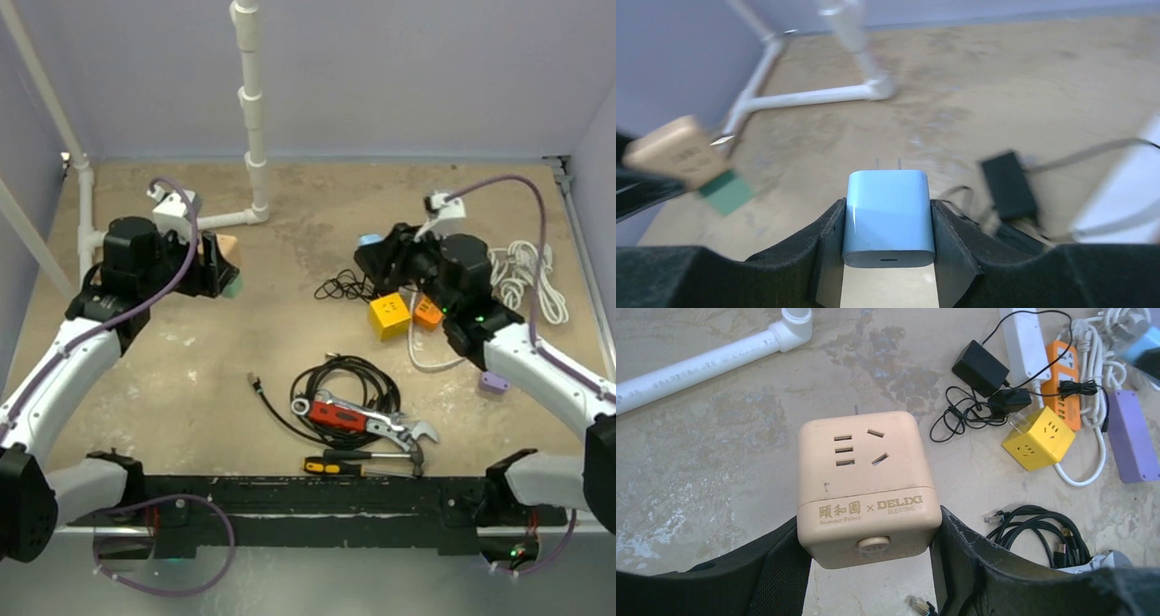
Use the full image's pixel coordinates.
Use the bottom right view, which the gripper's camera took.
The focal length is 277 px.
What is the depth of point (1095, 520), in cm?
42.6
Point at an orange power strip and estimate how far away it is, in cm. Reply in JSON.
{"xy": [1065, 378], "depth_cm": 43.7}
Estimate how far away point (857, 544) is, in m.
0.11
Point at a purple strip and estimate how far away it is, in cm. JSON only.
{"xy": [1129, 436], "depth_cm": 44.9}
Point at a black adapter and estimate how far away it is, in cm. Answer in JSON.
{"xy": [980, 367], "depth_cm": 39.1}
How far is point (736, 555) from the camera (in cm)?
8.4
